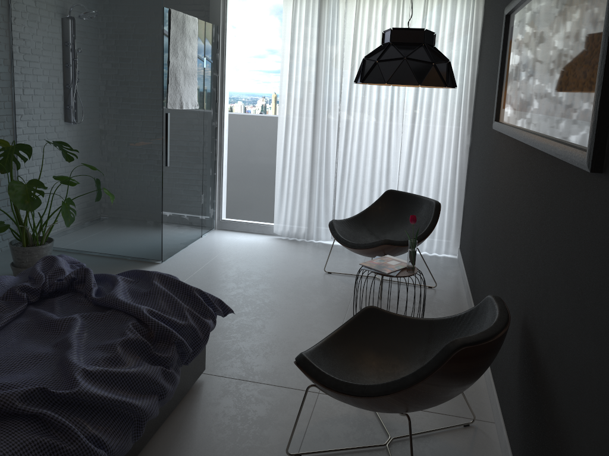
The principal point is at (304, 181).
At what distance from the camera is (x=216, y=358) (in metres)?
2.95

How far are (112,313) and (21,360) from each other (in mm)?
374

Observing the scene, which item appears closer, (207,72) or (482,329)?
(482,329)

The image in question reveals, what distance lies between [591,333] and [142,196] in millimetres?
3712

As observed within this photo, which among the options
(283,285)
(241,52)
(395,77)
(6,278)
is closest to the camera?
(6,278)

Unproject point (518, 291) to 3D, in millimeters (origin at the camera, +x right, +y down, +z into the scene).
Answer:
(929, 479, 2282)

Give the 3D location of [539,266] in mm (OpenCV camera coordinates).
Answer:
(875, 319, 1953)

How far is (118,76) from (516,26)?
303 cm

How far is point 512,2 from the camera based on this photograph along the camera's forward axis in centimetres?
287

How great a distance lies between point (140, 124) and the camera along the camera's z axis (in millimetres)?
4311

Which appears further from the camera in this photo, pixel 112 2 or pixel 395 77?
pixel 112 2

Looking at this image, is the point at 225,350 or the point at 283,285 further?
the point at 283,285

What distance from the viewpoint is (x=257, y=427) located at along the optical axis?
2.37 metres

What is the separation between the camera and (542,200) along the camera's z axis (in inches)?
78.9

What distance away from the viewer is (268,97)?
5334mm

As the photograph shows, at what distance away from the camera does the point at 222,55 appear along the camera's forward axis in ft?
17.4

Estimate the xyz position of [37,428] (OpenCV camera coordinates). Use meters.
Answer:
(-0.77, 0.71, 1.52)

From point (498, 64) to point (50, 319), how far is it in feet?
9.83

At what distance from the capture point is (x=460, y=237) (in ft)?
16.5

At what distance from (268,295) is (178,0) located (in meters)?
3.26

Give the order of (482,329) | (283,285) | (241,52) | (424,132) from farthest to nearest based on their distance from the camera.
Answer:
(241,52)
(424,132)
(283,285)
(482,329)

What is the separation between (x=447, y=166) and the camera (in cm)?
492

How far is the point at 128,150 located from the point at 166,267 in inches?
40.4
